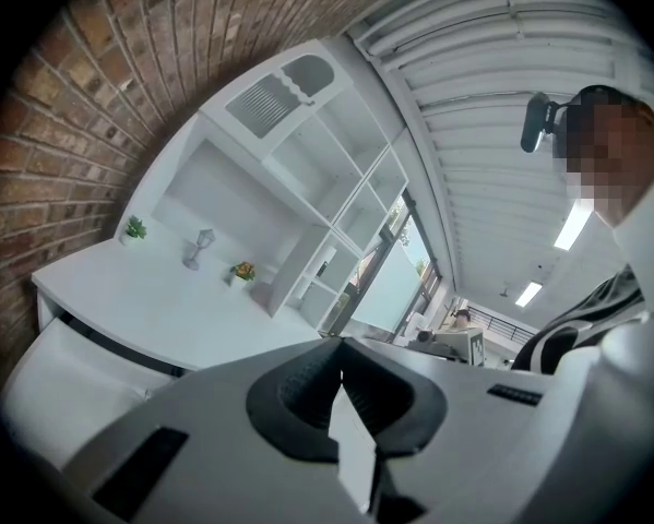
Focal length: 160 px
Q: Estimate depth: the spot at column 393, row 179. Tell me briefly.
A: The estimated depth of the spot at column 393, row 179 from the camera is 41.3 in.
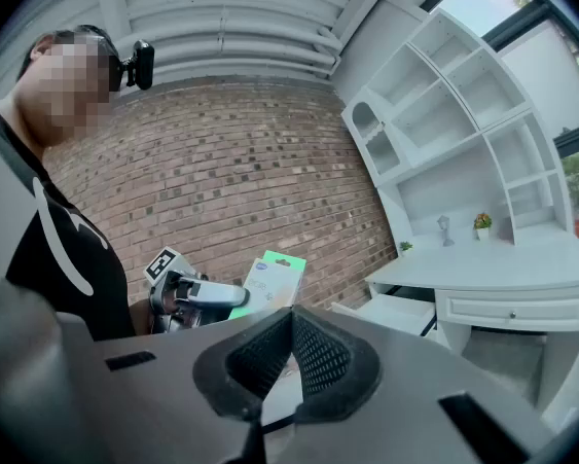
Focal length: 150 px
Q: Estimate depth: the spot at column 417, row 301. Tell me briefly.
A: The estimated depth of the spot at column 417, row 301 from the camera is 22.4 in.
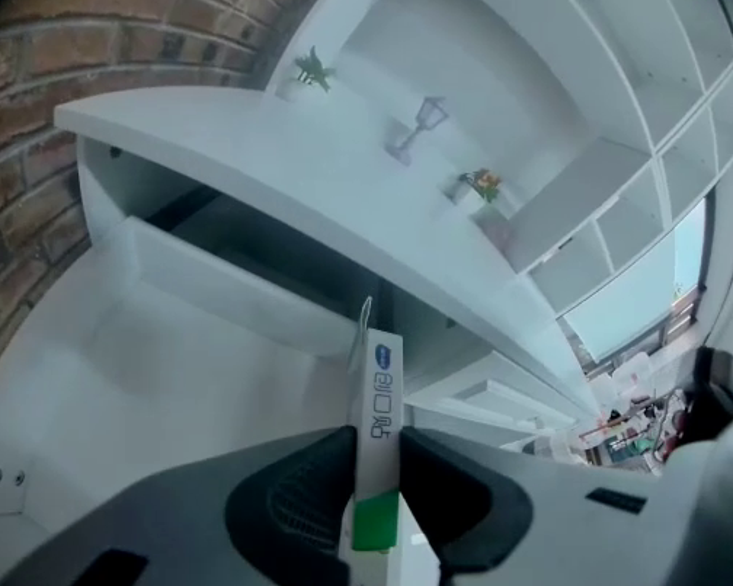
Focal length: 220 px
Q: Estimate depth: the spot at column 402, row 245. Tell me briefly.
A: The estimated depth of the spot at column 402, row 245 from the camera is 5.5 in.
